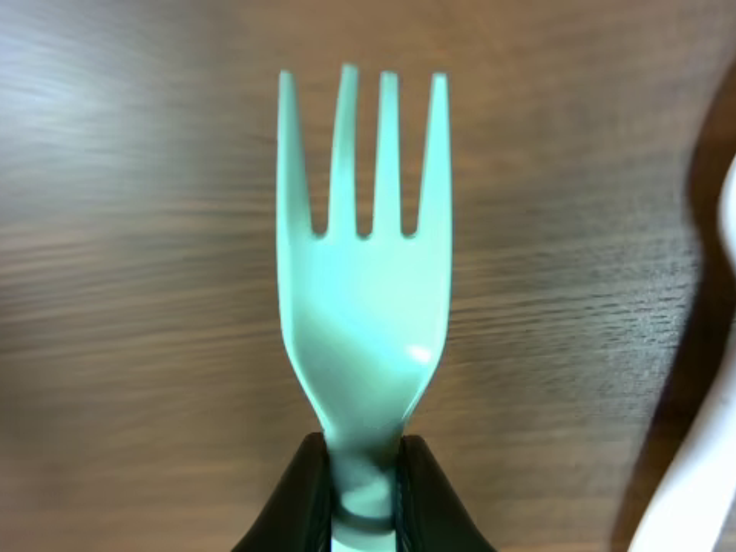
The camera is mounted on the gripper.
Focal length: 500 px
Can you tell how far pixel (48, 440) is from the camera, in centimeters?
15.5
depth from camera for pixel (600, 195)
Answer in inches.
4.3
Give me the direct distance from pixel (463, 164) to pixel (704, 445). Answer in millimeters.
93
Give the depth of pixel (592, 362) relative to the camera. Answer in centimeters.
12.6
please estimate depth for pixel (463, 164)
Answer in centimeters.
10.8
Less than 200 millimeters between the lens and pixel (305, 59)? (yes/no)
Yes.
